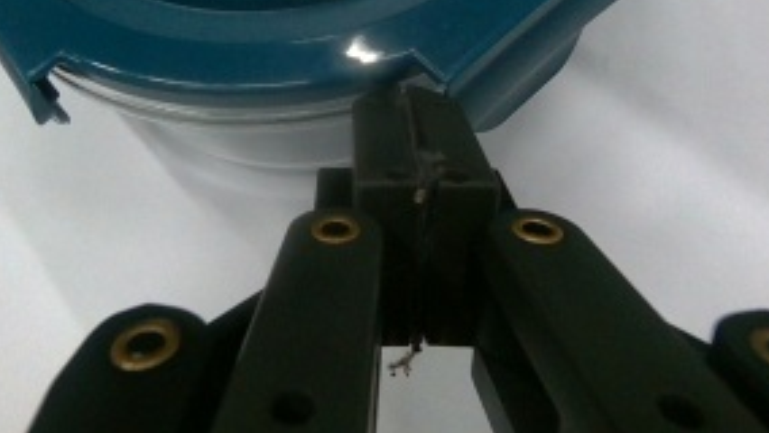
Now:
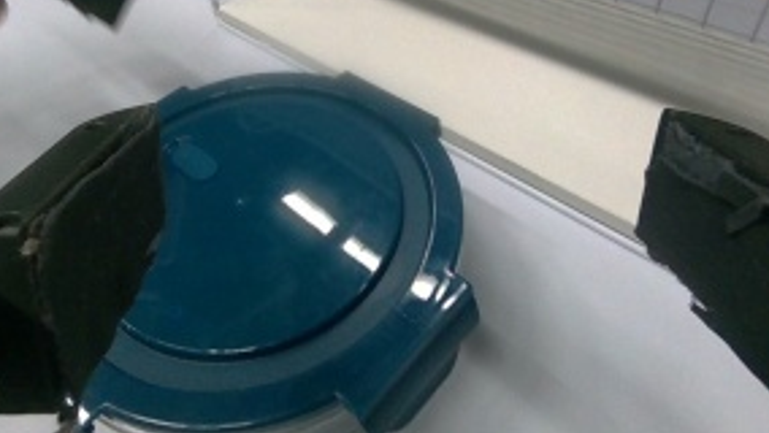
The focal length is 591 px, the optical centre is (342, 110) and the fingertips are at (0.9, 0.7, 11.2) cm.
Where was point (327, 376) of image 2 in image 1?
[405, 30]
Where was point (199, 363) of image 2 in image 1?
[210, 11]
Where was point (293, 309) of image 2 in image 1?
out of view
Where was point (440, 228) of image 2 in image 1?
out of view
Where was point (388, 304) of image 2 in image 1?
out of view
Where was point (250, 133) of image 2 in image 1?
out of view
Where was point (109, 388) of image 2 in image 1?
[78, 37]
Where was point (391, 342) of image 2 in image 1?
out of view
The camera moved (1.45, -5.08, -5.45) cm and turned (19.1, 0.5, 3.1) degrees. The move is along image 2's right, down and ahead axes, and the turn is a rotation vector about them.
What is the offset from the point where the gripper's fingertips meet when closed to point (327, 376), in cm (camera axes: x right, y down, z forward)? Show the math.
Same point in image 1: (405, 30)
Lens distortion: small
With the camera's turn undone = (405, 30) rotated by (-19.1, -0.5, -3.1) degrees = (401, 226)
Parallax in y = 226 - 376 = -150 px
Pixels from centre = 226 - 110 = 116 px
Depth = (focal length * move down - pixels from centre * move ahead) / parallax = (591 * (-5.08) - 116 * (-5.45)) / (-150) = (-3002.28 - (-632.2)) / (-150) = -2370.08 / (-150) = 15.8 cm
Right of the camera = (x - centre x) * depth / focal length = (327 - 342) * 15.8 / 591 = -0.4 cm
Down from the camera = (y - centre y) * depth / focal length = (376 - 110) * 15.8 / 591 = 7.1 cm
From the fingertips = (right, down, depth) - fingertips = (-0.4, 7.1, 15.8) - (0.9, 0.7, 11.2) = (-1.3, 6.4, 4.6) cm
Between the fingers? no
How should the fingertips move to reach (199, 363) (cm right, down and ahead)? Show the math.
Same point in image 1: (210, 11)
Lens distortion: small
With the camera's turn undone = (210, 11) rotated by (-19.1, -0.5, -3.1) degrees = (204, 217)
Parallax in y = 217 - 363 = -146 px
Pixels from centre = 217 - 110 = 107 px
Depth = (focal length * move down - pixels from centre * move ahead) / parallax = (591 * (-5.08) - 107 * (-5.45)) / (-146) = (-3002.28 - (-583.15)) / (-146) = -2419.13 / (-146) = 16.6 cm
Right of the camera = (x - centre x) * depth / focal length = (199 - 342) * 16.6 / 591 = -4.0 cm
Down from the camera = (y - centre y) * depth / focal length = (363 - 110) * 16.6 / 591 = 7.1 cm
From the fingertips = (right, down, depth) - fingertips = (-4.0, 7.1, 16.6) - (0.9, 0.7, 11.2) = (-4.9, 6.4, 5.4) cm
Between the fingers? no
